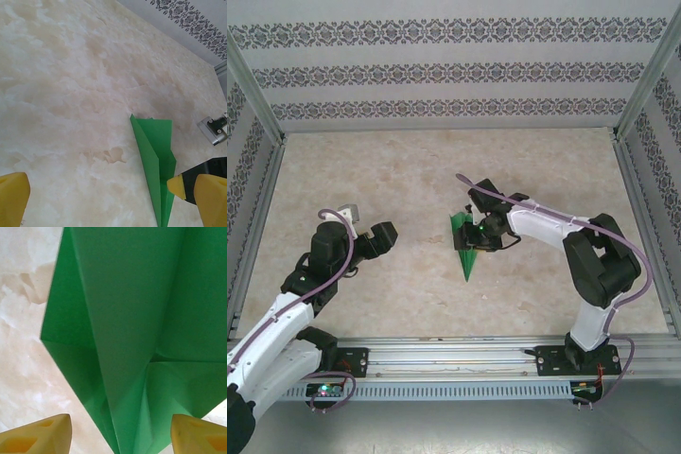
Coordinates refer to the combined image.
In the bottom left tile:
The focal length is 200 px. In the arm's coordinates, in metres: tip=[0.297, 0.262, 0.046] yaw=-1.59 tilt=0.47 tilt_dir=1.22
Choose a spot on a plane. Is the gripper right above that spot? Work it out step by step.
Plane: at (160, 327)
Going straight down, the gripper lands at: (121, 423)
Offset right in the image ≈ 0.010 m
Offset up in the image ≈ 0.043 m
Image right, in the arm's axes = (cos(yaw), sin(yaw)) = (cos(-1.59), sin(-1.59)) = (-0.019, -1.000)
Image up, in the arm's axes = (-sin(yaw), cos(yaw)) = (1.000, -0.019)
Move = offset right · image right + offset up · image up = 0.010 · (-0.019, -1.000) + 0.043 · (1.000, -0.019) = (0.043, -0.011) m
Goal = tip + move = (0.297, 0.262) + (0.043, -0.011) = (0.340, 0.251) m
Length of the move = √(0.043² + (-0.011)²) = 0.044 m
Lined up (within 0.02 m)? 0.044 ≥ 0.02, so no
